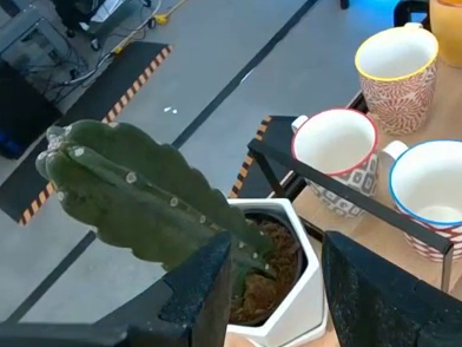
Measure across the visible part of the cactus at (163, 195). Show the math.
True span ≈ 6.8 cm
Endpoints: (133, 253), (183, 158)
Span in the image = sqrt((183 - 133)^2 + (253 - 158)^2) = 107 px
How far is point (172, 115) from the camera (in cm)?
229.6
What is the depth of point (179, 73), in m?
2.52
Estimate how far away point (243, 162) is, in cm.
187.6
